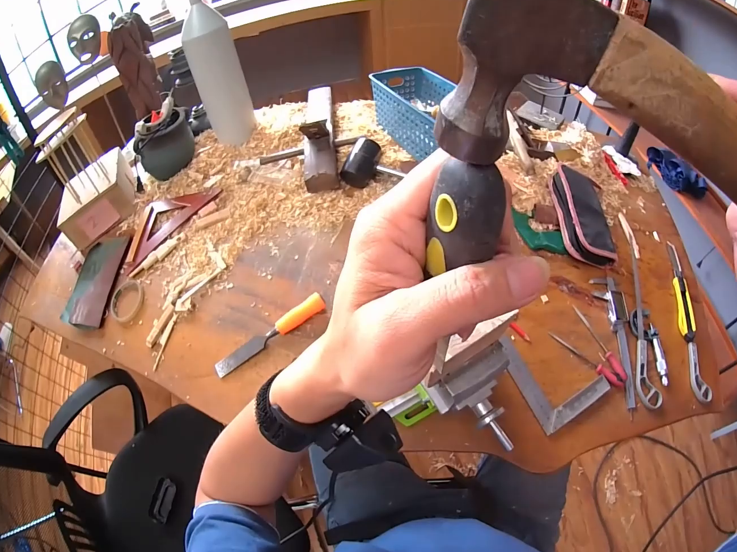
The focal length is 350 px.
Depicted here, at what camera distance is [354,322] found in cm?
13.8

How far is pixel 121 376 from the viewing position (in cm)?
55.6

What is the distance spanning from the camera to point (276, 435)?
0.20 metres

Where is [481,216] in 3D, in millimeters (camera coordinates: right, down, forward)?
(38, -20, 111)

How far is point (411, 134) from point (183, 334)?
543mm

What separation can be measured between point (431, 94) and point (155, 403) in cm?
95.0

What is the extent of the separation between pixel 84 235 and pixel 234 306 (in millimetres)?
506

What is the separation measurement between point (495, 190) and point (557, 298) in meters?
0.48

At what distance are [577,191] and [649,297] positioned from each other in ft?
0.82

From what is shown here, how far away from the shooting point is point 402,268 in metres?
0.14

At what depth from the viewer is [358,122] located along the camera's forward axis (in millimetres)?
725

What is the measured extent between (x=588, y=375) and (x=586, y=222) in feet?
0.84

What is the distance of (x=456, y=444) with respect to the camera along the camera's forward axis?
39.9 cm

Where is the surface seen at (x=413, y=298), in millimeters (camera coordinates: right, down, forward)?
(16, 8, 126)

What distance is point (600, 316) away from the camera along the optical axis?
47.5 centimetres

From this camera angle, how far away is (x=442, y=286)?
123 millimetres

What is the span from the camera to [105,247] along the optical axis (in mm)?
639

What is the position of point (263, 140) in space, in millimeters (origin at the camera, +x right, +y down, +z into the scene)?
(-256, -321, 764)
